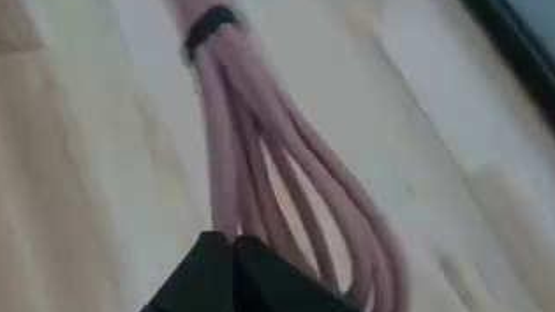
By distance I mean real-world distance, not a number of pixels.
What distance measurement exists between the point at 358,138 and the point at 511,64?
0.527ft

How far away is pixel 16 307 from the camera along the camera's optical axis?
236mm

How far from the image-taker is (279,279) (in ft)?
0.28

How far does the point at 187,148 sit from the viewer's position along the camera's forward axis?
31.1 cm

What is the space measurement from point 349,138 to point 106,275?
17.1 cm

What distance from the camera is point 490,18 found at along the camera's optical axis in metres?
0.46

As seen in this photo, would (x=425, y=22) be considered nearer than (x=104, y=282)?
No

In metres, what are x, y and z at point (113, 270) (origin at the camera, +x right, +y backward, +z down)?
(-0.077, -0.262, 0.054)

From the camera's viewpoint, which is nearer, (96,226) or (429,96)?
(96,226)

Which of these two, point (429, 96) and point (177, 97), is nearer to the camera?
point (177, 97)

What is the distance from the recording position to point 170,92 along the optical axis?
1.068 ft

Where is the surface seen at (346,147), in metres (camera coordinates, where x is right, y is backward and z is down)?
(0.039, -0.356, -0.005)

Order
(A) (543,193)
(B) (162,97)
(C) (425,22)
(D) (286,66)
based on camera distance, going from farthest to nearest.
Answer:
(C) (425,22) → (A) (543,193) → (D) (286,66) → (B) (162,97)

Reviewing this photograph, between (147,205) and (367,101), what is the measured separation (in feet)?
0.55

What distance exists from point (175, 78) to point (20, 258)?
0.14m

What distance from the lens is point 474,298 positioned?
1.107 feet

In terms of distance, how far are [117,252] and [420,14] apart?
29.6 cm

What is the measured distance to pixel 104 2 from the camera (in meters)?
0.34

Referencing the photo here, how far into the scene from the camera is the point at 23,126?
279mm

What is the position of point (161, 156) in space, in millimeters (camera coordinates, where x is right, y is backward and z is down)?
(-62, -303, 0)

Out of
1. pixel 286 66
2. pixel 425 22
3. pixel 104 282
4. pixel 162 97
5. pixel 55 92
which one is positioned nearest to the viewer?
pixel 104 282

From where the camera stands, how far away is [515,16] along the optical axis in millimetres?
467

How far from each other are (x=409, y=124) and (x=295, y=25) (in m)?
0.10
